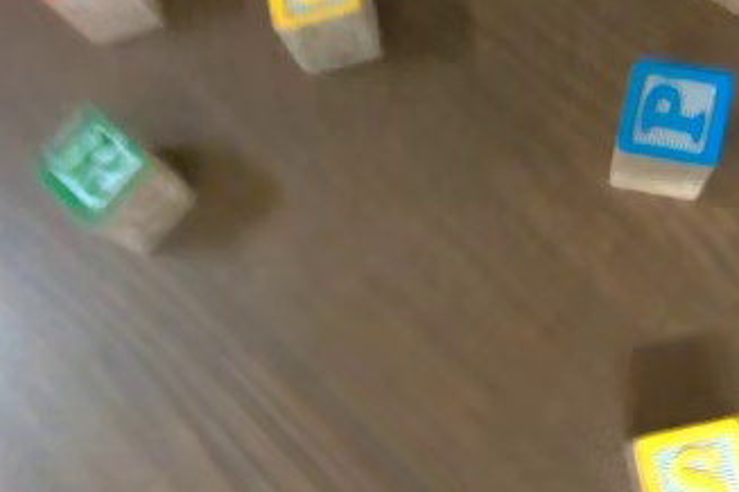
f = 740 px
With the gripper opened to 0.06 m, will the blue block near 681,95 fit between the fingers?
yes

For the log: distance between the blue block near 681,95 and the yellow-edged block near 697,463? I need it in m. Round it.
approx. 0.11 m

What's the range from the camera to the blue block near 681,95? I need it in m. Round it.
approx. 0.22 m

